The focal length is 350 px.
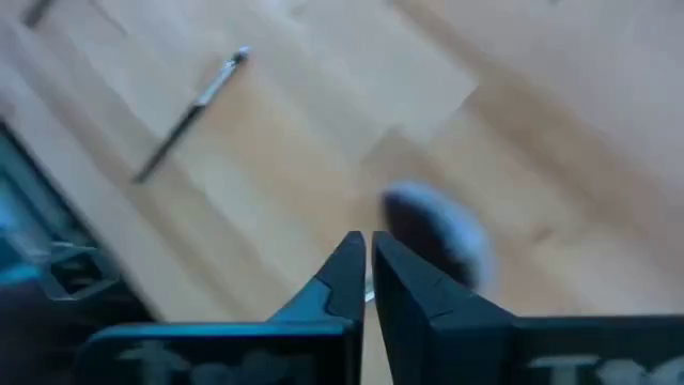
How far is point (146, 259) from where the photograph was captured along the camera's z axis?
31.1 centimetres

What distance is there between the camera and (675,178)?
0.474 ft

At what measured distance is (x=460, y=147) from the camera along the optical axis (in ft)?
0.59

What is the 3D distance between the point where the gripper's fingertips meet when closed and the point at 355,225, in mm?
105

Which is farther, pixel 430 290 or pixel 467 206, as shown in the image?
pixel 467 206

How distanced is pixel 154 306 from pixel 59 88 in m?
0.22

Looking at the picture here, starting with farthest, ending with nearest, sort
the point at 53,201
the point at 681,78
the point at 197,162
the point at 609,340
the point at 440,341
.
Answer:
the point at 53,201 > the point at 197,162 > the point at 681,78 > the point at 440,341 > the point at 609,340

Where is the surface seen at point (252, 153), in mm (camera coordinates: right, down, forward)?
(-59, -25, 236)

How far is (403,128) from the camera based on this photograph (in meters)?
0.19

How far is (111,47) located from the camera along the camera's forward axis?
0.899 feet

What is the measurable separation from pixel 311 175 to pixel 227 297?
13.1 cm

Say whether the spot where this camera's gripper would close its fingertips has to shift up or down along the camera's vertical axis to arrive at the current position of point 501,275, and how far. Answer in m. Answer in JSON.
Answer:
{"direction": "down", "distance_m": 0.026}

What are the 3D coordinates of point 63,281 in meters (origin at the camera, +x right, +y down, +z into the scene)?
(-0.234, 0.077, 0.292)

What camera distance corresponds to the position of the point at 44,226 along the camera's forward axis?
0.32 meters

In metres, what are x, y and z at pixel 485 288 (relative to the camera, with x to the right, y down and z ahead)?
(0.079, 0.053, 0.188)

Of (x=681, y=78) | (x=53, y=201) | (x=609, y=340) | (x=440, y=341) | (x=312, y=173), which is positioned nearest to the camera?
(x=609, y=340)

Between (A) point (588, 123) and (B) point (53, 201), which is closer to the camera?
(A) point (588, 123)

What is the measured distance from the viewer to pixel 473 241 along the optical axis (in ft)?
0.61

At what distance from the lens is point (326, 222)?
0.730 ft

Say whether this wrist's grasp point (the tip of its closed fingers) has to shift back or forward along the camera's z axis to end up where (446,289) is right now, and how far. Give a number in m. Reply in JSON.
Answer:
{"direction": "back", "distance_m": 0.040}

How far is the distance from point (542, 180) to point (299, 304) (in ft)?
0.49

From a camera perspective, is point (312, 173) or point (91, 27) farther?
point (91, 27)

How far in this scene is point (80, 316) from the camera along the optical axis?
28.6cm

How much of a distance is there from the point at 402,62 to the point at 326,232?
0.11 meters

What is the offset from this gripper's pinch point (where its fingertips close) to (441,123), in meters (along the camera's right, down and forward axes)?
(0.042, -0.053, 0.071)

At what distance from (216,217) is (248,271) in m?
0.05

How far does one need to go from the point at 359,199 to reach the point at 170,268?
0.19 metres
